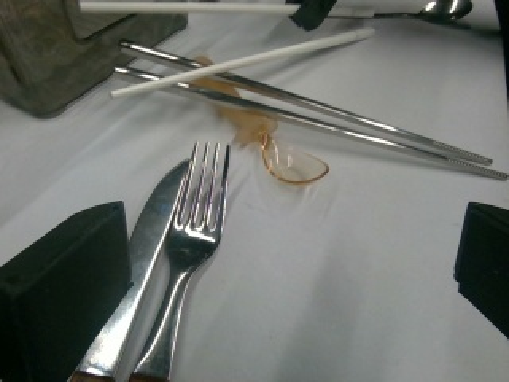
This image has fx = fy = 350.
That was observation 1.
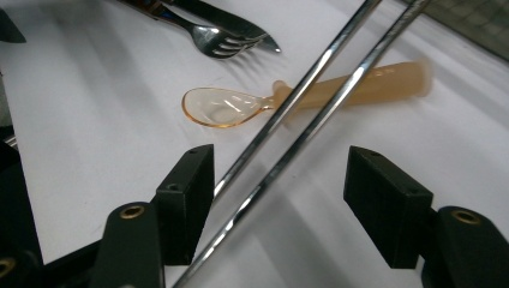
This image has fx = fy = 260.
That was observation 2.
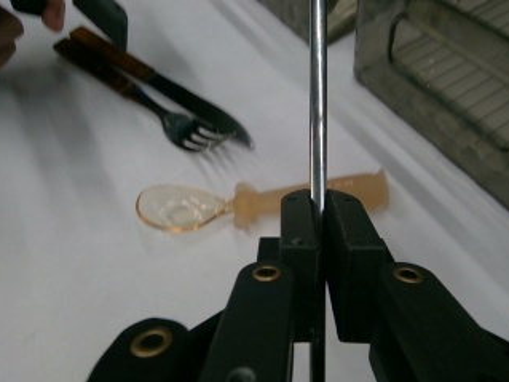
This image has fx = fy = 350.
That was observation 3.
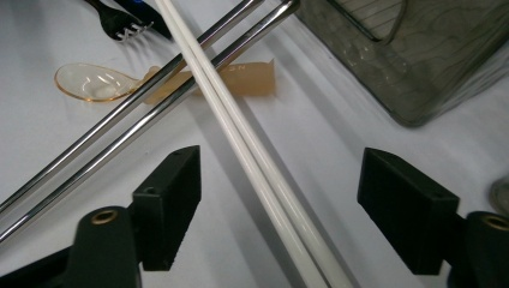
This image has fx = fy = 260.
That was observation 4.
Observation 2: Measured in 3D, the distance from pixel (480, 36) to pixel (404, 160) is 84 millimeters.
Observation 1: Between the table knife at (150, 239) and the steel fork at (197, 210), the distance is 26 millimeters.
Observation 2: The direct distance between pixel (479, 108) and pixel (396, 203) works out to 104 millimeters.
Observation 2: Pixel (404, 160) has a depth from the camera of 127 millimeters.
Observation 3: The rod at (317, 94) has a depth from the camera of 89 millimeters.
